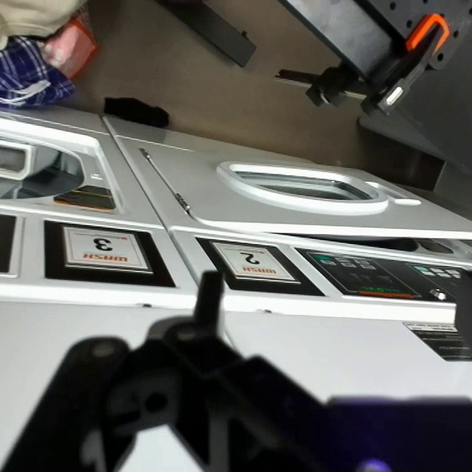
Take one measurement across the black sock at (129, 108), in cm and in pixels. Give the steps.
Real size ≈ 17.8 cm
Edge pixels: (104, 103), (169, 118)
Apparent size = √((169 - 104)² + (118 - 103)²) = 67 px
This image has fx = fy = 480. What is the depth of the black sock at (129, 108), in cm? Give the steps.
Depth = focal length × real size / apparent size = 480 × 17.8 / 67 = 127.5 cm
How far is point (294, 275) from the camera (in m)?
0.578
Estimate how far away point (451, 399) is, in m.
0.407
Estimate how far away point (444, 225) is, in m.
0.927
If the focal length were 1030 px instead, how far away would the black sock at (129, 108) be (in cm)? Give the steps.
Depth = focal length × real size / apparent size = 1030 × 17.8 / 67 = 273.6 cm
